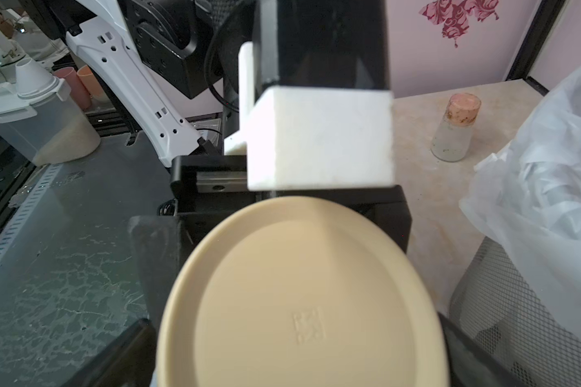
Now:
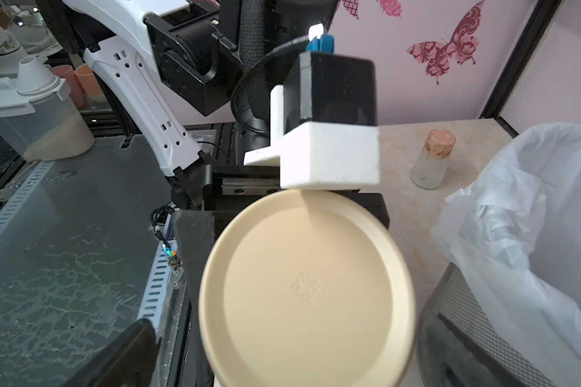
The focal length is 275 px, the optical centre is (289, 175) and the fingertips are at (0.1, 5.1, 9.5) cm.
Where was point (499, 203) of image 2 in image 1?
[550, 157]
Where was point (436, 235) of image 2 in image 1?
[467, 207]
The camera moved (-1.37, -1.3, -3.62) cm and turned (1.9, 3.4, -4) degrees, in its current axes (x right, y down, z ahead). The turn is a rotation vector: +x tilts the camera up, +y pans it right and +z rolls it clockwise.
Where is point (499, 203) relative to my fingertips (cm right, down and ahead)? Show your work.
In image 1: (550, 157)
Lens distortion: small
Without the rotation = (550, 157) rotated by (-1.9, -3.4, 4) degrees = (521, 184)
Shift in x = 521 - 499 = 22 px
Pixels from centre = 521 - 289 = 232 px
Depth = (focal length * move right - pixels from centre * move ahead) / shift = (275 * (-1.37) - 232 * (-3.62)) / 22 = (-376.75 - (-839.84)) / 22 = 463.09 / 22 = 21.0 cm
Right of the camera ≈ 16.1 cm
Down from the camera ≈ 2.0 cm
Offset = (right, down, depth) - fingertips = (16.1, 2.0, 21.0) - (0.1, 5.1, 9.5) = (16.0, -3.1, 11.5) cm
Between the fingers? no
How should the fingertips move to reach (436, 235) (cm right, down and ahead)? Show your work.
In image 1: (467, 207)
Lens distortion: small
Without the rotation = (467, 207) rotated by (-1.9, -3.4, 4) degrees = (443, 226)
Shift in y = 226 - 235 = -9 px, too small to triangulate
Estimated depth ≈ 29.0 cm
Right of the camera ≈ 15.6 cm
Down from the camera ≈ 5.9 cm
Offset = (right, down, depth) - fingertips = (15.6, 5.9, 29.0) - (0.1, 5.1, 9.5) = (15.5, 0.8, 19.5) cm
Between the fingers? no
